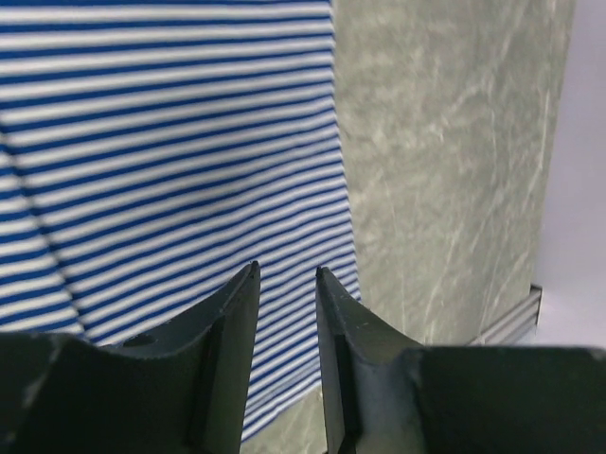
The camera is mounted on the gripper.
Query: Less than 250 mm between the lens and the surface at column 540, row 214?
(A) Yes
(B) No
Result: (B)
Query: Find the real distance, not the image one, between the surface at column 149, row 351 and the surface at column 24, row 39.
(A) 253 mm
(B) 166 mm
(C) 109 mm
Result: (B)
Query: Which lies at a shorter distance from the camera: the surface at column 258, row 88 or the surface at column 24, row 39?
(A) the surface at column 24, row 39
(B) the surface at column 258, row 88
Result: (A)
